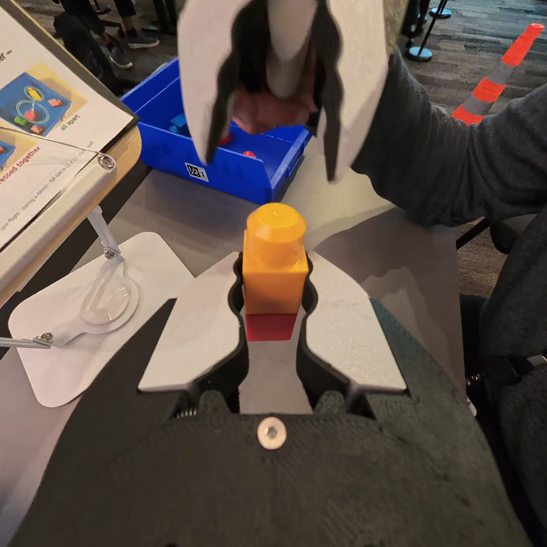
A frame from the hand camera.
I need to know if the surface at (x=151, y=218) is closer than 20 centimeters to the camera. no
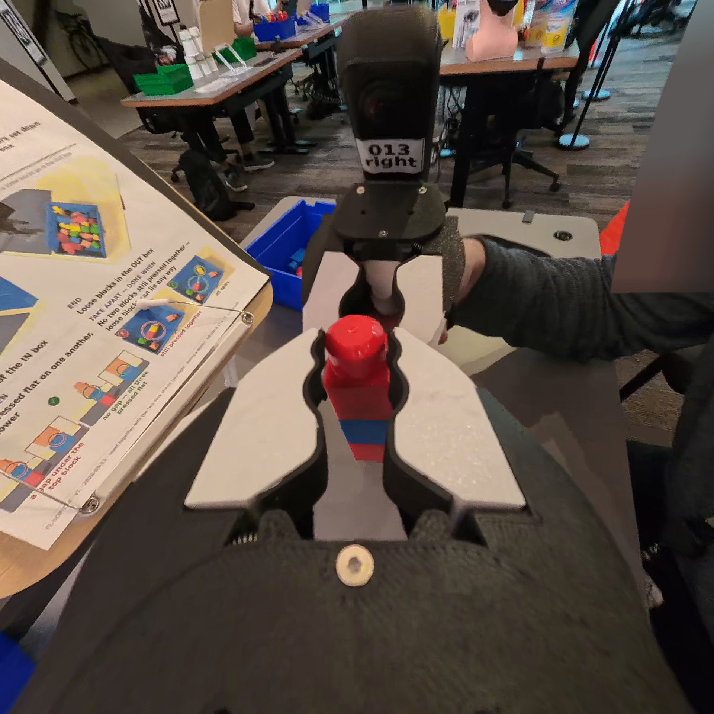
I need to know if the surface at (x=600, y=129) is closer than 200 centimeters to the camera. no
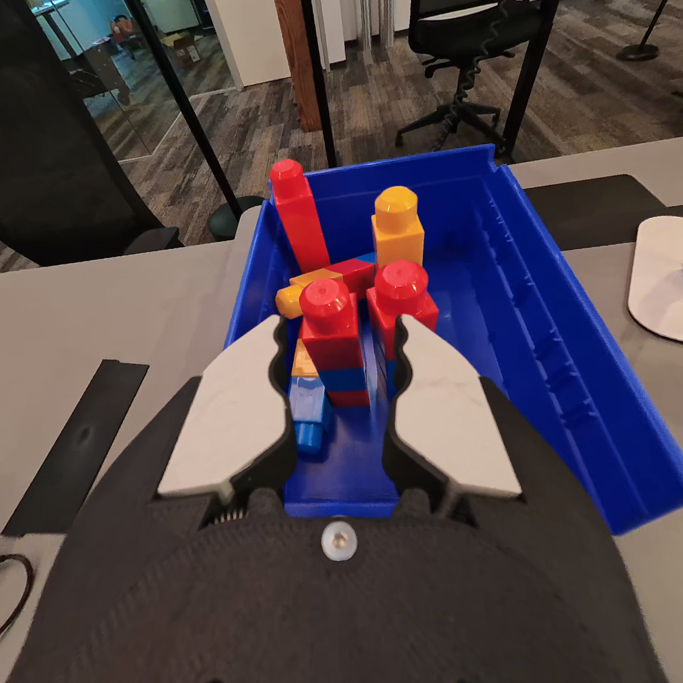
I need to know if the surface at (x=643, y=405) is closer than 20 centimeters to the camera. yes
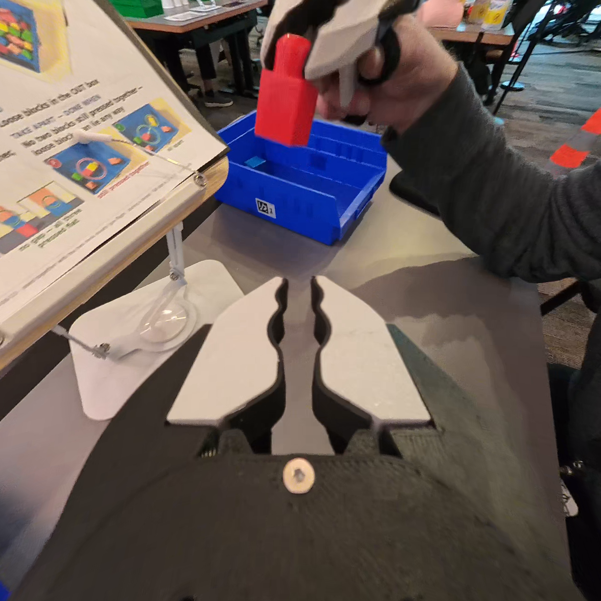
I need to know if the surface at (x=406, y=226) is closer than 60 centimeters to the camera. yes
